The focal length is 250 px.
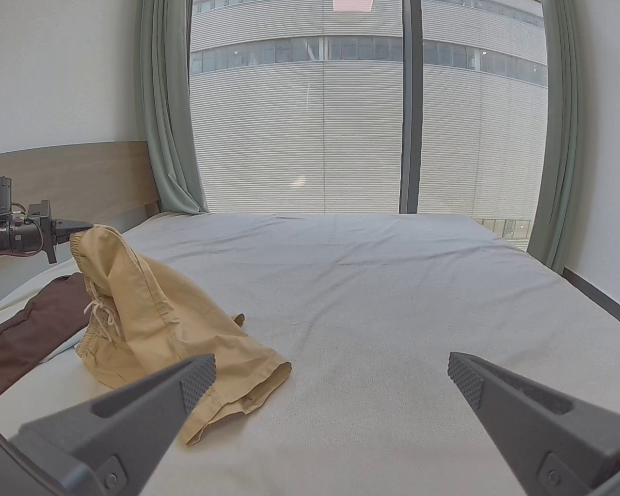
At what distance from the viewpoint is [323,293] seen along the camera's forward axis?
0.651 m

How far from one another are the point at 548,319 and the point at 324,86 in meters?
1.518

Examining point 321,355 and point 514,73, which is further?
point 514,73

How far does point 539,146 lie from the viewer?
1.138 metres

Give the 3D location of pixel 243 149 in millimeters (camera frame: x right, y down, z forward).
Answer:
(-426, -610, 1483)

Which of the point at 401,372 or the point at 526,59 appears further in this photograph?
the point at 526,59

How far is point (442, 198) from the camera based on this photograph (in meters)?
1.367

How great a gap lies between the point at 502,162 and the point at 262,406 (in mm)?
1714

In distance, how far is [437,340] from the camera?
45.2 cm

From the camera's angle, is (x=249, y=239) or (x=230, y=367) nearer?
(x=230, y=367)

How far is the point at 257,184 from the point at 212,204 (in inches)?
13.35

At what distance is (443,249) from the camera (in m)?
0.874

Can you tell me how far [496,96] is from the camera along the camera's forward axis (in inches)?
43.00

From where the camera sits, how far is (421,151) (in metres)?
1.288

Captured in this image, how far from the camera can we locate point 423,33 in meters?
1.034

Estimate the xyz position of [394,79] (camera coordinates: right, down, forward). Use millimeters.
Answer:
(493, -1004, 1252)

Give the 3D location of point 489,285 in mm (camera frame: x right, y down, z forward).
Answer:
(516, 116, 617)

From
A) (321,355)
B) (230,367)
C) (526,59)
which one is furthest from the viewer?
(526,59)

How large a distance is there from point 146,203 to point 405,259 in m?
1.505

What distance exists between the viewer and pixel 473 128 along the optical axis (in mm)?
1191

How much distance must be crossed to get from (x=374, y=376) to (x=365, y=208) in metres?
1.283

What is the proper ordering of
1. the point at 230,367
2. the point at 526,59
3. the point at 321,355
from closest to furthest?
the point at 230,367, the point at 321,355, the point at 526,59

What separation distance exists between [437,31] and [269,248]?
4.938 feet
